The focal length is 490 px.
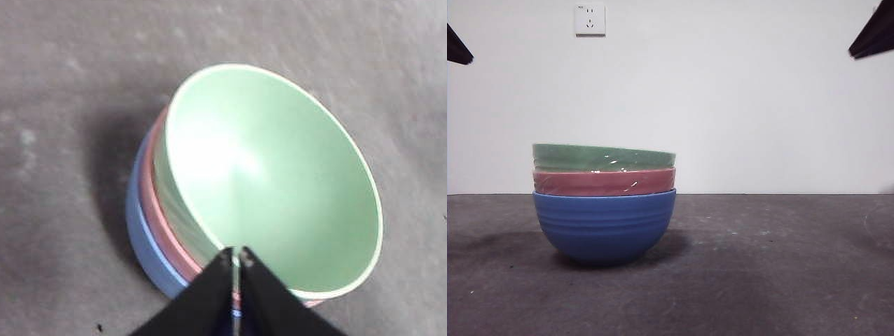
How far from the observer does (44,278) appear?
29.9 centimetres

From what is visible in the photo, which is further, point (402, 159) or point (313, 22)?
point (313, 22)

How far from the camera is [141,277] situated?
12.94 inches

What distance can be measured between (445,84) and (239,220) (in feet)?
1.515

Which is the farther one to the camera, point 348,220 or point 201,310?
point 348,220

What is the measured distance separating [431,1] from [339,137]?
59.1 cm

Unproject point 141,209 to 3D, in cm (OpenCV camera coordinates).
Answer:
(-4.5, 2.3, 27.0)

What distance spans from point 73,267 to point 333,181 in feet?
0.595

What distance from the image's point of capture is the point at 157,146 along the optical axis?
25.6 centimetres

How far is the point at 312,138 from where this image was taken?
340mm

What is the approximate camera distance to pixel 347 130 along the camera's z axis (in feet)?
1.699

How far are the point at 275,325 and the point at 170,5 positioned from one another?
1.423 ft

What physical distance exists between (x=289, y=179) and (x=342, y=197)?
4.5 centimetres

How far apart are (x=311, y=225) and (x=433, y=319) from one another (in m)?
0.192

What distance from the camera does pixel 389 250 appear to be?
0.461 meters

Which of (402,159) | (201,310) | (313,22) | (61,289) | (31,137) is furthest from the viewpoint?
(313,22)

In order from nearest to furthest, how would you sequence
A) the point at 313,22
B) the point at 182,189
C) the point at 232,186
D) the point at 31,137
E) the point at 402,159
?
the point at 182,189 < the point at 31,137 < the point at 232,186 < the point at 402,159 < the point at 313,22

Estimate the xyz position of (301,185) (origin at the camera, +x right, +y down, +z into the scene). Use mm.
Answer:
(57, 13, 354)

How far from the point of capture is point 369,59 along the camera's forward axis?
0.610 meters

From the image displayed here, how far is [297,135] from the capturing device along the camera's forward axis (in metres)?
0.345

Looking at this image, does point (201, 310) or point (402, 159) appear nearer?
point (201, 310)

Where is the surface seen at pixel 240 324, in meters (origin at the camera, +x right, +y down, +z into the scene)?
(0.004, 0.038, 0.119)

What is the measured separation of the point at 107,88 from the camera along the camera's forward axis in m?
0.391
